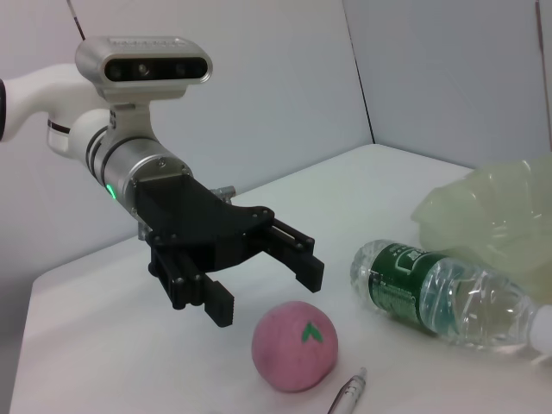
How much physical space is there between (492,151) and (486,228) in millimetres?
170

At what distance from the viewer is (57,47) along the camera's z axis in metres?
0.738

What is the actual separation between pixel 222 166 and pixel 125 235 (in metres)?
0.193

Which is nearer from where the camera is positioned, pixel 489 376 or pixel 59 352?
pixel 489 376

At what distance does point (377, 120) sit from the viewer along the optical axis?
0.912 meters

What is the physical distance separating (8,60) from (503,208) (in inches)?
26.00

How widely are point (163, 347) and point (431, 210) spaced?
297mm

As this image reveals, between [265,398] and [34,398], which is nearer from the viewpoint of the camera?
[265,398]

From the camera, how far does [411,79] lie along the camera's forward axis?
0.767 m

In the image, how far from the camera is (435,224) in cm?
49.5

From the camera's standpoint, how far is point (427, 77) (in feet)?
2.391

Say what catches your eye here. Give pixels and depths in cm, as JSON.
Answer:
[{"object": "peach", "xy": [296, 345], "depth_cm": 39.1}]

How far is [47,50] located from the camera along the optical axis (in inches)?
28.94

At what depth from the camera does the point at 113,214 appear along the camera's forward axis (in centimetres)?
83.1

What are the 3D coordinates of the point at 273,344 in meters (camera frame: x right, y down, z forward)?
(-0.006, 0.103, 0.395)

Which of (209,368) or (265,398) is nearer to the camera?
(265,398)

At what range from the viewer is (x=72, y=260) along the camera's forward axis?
2.706ft

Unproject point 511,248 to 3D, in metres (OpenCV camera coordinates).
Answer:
(0.219, 0.039, 0.504)
